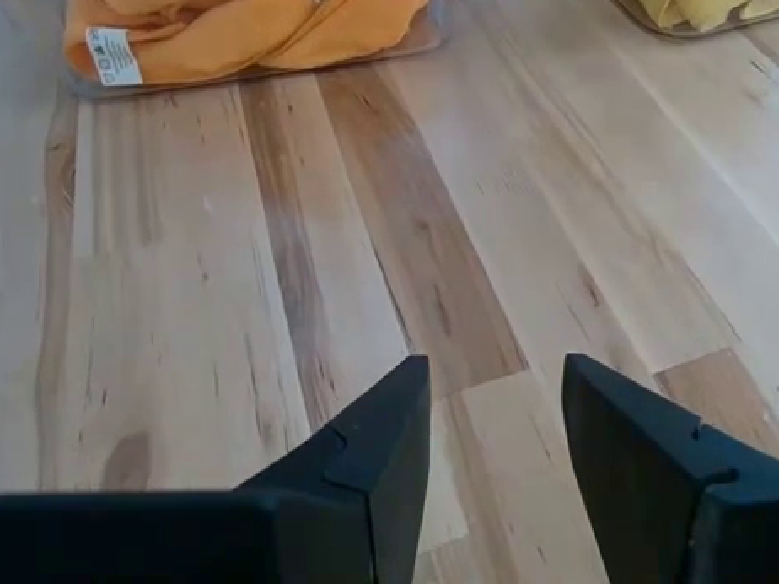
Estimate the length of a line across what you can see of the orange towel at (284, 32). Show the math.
True span: about 18.4 cm
Opposite edges: (64, 32), (407, 32)
Span in pixels = 407 - 64 = 343 px
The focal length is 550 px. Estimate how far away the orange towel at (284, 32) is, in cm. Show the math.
Distance from the camera = focal length * true span / span in pixels = 550 * 18.4 / 343 = 29.5 cm
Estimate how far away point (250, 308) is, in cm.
23.6
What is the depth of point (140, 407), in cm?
21.0
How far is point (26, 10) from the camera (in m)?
0.36
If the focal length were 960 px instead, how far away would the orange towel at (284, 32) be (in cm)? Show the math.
Distance from the camera = focal length * true span / span in pixels = 960 * 18.4 / 343 = 51.5 cm
